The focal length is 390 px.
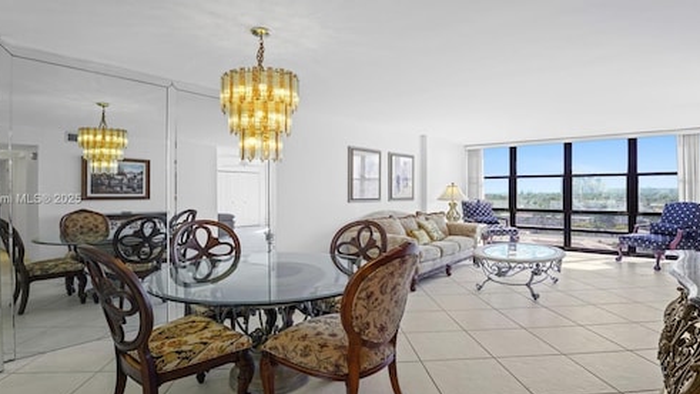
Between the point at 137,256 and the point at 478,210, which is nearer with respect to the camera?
the point at 137,256

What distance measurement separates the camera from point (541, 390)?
7.41 feet

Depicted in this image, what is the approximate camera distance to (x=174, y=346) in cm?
187

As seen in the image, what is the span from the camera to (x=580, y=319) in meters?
3.51

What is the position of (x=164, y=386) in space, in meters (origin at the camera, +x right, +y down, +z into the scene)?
(-1.11, 1.13, 2.35)

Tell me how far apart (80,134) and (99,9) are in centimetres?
123

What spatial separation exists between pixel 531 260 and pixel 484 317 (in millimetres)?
1101

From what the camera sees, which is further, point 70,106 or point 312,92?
point 312,92

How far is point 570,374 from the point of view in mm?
2441

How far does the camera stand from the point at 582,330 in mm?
3221

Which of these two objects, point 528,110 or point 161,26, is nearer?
point 161,26

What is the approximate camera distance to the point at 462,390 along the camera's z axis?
227 centimetres

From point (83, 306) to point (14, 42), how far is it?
80.2 inches

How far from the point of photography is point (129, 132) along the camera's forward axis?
3.41 metres

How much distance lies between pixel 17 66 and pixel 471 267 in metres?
5.70

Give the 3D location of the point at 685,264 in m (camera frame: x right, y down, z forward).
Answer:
(1.85, 0.37, 2.13)

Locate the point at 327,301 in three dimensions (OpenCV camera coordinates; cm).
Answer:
(-15, 69, 258)

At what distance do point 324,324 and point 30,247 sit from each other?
2.46 meters

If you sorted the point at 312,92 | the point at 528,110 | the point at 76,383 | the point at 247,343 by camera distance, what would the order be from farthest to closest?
the point at 528,110 → the point at 312,92 → the point at 76,383 → the point at 247,343

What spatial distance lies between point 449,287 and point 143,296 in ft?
12.4

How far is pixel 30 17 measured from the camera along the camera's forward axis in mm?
2424

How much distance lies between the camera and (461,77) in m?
3.68

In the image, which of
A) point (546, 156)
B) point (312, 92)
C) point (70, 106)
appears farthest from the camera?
point (546, 156)
